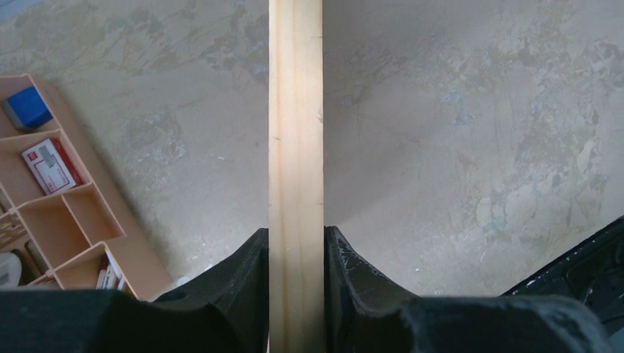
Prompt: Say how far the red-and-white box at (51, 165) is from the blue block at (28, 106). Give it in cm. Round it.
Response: 9 centimetres.

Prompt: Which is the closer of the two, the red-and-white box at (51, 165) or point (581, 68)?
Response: The red-and-white box at (51, 165).

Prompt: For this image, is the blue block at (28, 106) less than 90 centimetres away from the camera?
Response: Yes.

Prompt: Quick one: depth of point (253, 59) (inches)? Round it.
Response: 18 inches.

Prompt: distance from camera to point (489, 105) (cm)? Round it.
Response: 47 centimetres.

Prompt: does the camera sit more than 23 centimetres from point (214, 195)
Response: Yes.

